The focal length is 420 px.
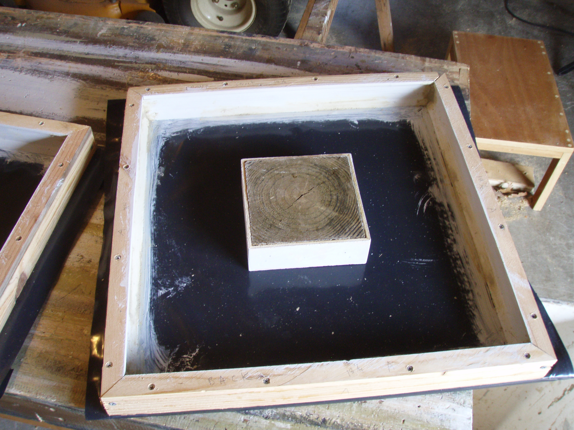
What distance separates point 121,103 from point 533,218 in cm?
182

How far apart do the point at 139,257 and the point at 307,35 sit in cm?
98

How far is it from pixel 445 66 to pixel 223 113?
2.40ft

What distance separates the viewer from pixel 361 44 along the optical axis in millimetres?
2650

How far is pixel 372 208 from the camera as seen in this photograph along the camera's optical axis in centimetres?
101

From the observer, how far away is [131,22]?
1.44 m

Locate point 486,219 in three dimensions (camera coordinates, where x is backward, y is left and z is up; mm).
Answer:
(-862, -409, -9)

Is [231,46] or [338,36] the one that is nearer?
[231,46]

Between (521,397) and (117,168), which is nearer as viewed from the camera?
(117,168)

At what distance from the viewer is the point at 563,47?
8.50ft

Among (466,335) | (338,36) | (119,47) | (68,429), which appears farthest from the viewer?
(338,36)

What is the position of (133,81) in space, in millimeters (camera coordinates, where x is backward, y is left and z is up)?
(-1299, 474, 414)

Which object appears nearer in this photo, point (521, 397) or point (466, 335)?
point (466, 335)

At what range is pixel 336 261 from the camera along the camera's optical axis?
900 millimetres

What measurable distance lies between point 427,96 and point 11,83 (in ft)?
4.03

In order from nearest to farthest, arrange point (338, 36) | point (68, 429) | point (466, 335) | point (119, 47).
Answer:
1. point (466, 335)
2. point (68, 429)
3. point (119, 47)
4. point (338, 36)

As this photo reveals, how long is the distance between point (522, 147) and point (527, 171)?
1.39 ft

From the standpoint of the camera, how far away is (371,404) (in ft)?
2.73

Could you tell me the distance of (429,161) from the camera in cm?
108

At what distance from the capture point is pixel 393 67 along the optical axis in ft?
4.31

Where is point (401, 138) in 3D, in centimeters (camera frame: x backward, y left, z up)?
(-113, -31, 21)

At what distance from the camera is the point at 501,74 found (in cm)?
183

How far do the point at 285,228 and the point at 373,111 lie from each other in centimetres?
52
